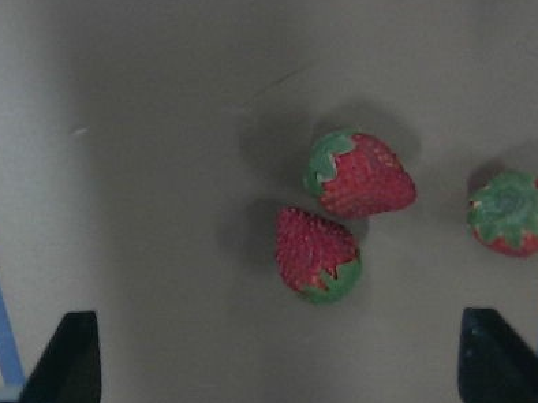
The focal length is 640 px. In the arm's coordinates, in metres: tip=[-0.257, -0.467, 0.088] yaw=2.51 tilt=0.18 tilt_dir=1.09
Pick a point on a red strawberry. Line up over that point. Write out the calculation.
Red strawberry: pixel (317, 250)
Where the gripper would land: (259, 183)
Gap right in the image ≈ 0.019 m
Gap up in the image ≈ -0.018 m
Image right, in the arm's axes = (cos(yaw), sin(yaw)) = (cos(2.51), sin(2.51)) = (-0.807, 0.590)
Image up, in the arm's axes = (-sin(yaw), cos(yaw)) = (-0.590, -0.807)
Move = gap right × image right + gap up × image up = 0.019 × (-0.807, 0.590) + (-0.018) × (-0.590, -0.807) = (-0.005, 0.026) m
Target = tip + move = (-0.257, -0.467) + (-0.005, 0.026) = (-0.262, -0.441) m
Length of the move = √((-0.005)² + 0.026²) = 0.026 m
Lined up already (within 0.02 m)? 0.026 ≥ 0.02, so no
